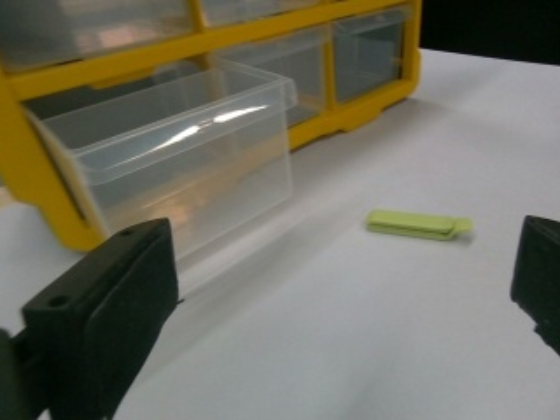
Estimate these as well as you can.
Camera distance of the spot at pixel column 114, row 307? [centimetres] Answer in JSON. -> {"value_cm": 7.0}
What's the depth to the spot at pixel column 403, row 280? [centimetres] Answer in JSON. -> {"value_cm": 21.9}
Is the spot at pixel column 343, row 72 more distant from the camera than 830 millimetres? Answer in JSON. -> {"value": false}
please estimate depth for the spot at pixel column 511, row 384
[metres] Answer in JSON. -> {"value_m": 0.164}
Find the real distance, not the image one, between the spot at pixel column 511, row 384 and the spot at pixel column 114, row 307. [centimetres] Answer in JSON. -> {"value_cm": 17.5}
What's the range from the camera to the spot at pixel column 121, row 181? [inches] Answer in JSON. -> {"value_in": 7.1}
